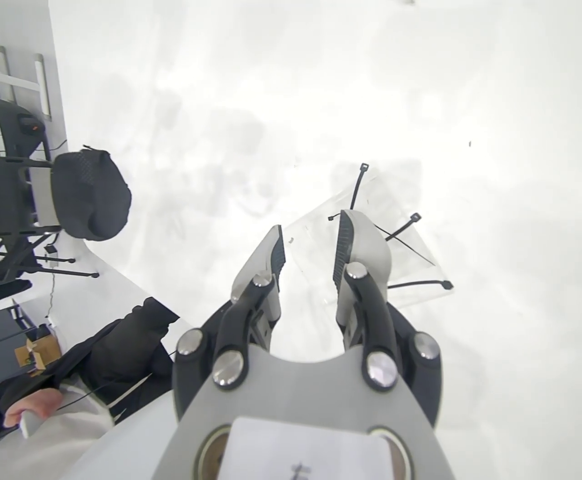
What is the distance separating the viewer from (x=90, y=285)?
223.3cm

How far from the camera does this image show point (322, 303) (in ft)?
0.700

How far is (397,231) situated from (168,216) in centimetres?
30.2

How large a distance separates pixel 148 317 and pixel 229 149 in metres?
0.891

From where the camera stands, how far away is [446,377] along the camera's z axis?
17.7cm

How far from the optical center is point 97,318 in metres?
2.319

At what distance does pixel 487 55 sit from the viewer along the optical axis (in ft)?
0.425

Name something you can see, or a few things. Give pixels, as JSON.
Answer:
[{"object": "clear plastic plate", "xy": [422, 277]}]

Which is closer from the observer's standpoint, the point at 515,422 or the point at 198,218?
the point at 515,422

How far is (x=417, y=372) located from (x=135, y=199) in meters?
0.400

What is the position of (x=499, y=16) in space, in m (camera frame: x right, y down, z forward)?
(0.118, -0.128, 0.124)

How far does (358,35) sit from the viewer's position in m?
0.156

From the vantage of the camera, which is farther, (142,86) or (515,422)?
(142,86)

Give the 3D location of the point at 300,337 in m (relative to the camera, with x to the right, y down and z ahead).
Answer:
(-0.010, 0.130, 0.233)

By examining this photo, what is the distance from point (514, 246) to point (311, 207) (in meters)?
0.156

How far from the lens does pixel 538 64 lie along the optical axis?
0.121 m

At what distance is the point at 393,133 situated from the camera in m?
0.159

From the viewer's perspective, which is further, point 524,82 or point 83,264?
point 83,264
